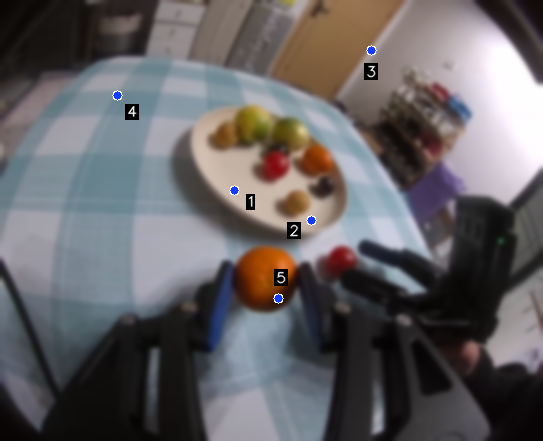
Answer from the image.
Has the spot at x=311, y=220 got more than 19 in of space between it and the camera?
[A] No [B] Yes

[A]

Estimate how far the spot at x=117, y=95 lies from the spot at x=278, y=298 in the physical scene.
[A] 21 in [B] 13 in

[B]

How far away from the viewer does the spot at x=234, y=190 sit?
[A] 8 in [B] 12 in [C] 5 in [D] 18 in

[A]

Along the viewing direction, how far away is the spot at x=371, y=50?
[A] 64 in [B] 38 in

[A]

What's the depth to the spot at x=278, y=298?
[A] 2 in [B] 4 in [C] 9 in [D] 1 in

[B]

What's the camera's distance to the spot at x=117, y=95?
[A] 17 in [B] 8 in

[B]

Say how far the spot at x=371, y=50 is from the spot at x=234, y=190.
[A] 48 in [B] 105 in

[B]

